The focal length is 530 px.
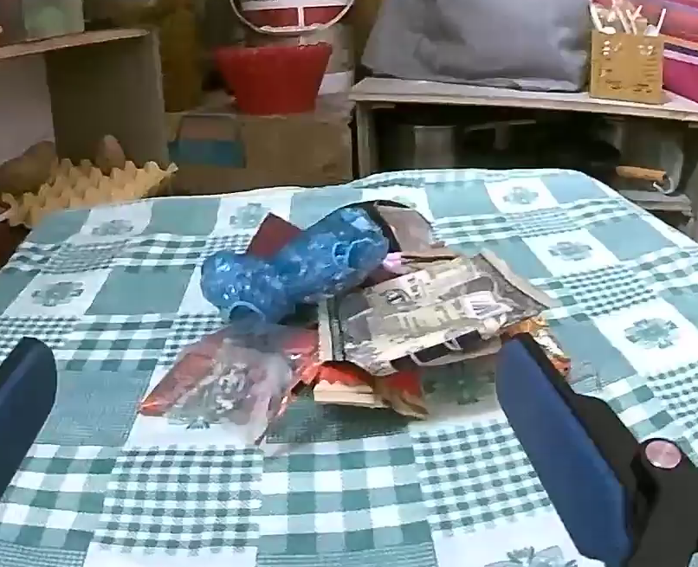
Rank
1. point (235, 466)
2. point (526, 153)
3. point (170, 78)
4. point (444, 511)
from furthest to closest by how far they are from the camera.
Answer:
1. point (526, 153)
2. point (170, 78)
3. point (235, 466)
4. point (444, 511)

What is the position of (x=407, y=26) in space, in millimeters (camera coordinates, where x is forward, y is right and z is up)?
(1069, 141, 553)

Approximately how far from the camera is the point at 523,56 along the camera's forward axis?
95.5 cm

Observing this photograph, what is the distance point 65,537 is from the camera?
0.21 m

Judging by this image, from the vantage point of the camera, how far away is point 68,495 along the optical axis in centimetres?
23.8

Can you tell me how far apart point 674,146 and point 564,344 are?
83.8cm

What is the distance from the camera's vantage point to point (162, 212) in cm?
57.4

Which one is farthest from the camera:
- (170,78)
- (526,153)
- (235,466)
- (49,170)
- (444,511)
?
(526,153)

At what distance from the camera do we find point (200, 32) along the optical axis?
1100 millimetres

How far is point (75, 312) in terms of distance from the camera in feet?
1.32

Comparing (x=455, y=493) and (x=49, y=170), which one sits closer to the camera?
(x=455, y=493)

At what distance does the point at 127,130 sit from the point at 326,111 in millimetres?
383

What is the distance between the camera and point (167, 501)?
0.25 m

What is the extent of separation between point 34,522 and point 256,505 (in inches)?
4.50

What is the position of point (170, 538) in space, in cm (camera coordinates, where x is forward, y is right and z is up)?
(22.6, -7.9, -12.5)

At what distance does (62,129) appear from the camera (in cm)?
94.4

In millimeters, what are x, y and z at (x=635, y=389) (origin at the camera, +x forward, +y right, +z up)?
(307, 186, -75)

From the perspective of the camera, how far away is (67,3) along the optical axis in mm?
667

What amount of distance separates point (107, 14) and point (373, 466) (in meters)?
0.90

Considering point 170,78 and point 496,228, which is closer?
point 496,228

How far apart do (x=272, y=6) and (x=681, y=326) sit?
1.03m

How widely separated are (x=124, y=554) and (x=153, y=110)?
33.58 inches

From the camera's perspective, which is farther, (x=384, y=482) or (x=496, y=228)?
(x=496, y=228)
